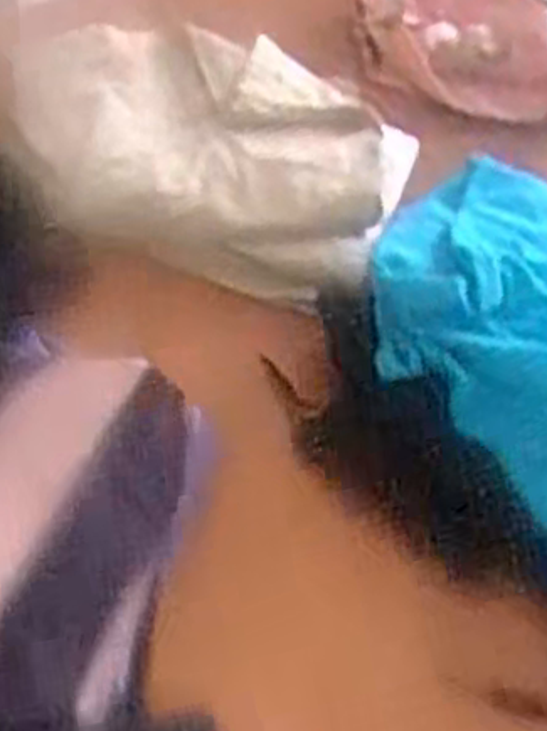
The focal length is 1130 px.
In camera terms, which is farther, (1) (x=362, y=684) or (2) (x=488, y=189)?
(2) (x=488, y=189)

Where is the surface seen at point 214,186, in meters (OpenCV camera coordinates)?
(-0.041, -0.120, 0.793)

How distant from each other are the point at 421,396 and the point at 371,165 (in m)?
0.189

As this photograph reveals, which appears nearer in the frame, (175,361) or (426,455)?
(426,455)

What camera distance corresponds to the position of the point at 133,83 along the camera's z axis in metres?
0.875

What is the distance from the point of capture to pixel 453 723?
646 mm

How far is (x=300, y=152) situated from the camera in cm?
81.9

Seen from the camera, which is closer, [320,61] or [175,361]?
[175,361]

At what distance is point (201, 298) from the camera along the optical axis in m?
0.791

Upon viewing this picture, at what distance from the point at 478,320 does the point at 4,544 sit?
0.310 metres

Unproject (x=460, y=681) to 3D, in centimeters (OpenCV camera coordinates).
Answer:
(11.2, 18.7, 66.1)

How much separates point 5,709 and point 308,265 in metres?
0.375

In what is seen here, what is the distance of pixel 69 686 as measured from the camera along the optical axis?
0.560 meters

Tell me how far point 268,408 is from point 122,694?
0.832ft

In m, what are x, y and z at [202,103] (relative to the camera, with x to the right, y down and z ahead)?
(-0.052, -0.188, 0.854)

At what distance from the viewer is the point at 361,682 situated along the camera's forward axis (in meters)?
0.660

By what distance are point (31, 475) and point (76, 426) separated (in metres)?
0.039

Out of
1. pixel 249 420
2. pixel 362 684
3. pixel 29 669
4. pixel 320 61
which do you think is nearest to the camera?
pixel 29 669

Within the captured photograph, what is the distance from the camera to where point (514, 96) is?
0.942 m

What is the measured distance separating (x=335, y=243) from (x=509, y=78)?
256mm

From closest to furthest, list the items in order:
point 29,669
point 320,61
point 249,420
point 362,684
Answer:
point 29,669 → point 362,684 → point 249,420 → point 320,61

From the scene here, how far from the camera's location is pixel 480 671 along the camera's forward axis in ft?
2.166

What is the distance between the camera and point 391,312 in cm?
70.4
